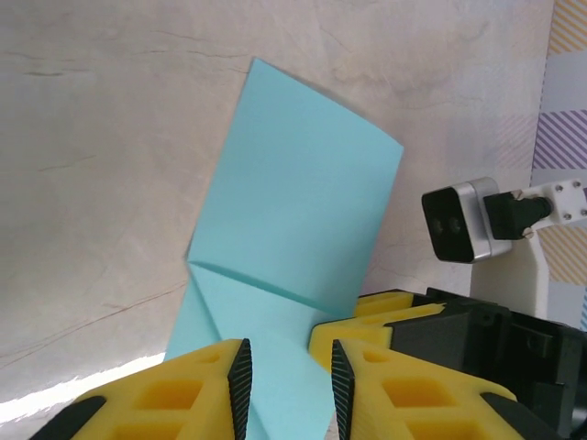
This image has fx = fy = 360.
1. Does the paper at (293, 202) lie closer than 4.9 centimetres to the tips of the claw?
no
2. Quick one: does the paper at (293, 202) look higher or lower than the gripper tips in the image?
higher
